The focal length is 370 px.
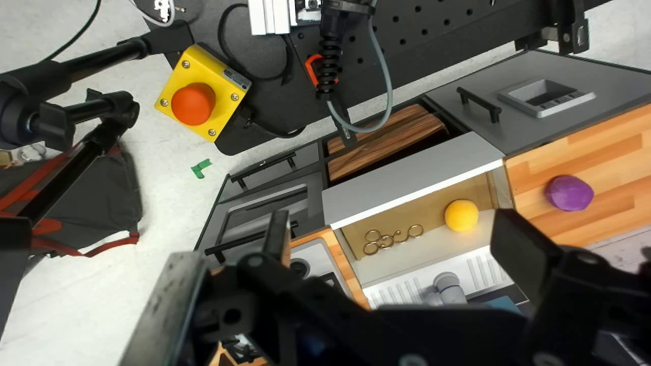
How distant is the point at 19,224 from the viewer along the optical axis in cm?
22.1

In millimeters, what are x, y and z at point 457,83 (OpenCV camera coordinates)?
(408, -311, 1152)

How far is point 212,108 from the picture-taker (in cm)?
40.2

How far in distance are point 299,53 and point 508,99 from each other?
0.651 meters

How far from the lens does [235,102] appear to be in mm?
413

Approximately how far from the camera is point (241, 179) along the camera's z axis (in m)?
1.156

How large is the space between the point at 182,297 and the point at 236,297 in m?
0.019

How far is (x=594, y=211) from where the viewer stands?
2.272ft

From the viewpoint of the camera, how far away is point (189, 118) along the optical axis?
39.9 centimetres

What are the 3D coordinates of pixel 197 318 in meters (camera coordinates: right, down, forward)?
(-0.033, 0.035, 0.096)

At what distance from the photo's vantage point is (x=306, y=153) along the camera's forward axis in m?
1.194

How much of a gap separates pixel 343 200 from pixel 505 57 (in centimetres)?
76.5

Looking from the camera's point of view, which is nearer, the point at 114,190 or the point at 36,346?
the point at 114,190

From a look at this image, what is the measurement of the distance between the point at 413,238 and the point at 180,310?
788mm

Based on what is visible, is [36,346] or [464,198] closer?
[464,198]

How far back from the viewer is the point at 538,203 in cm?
68.2

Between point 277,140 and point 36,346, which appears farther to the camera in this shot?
point 36,346
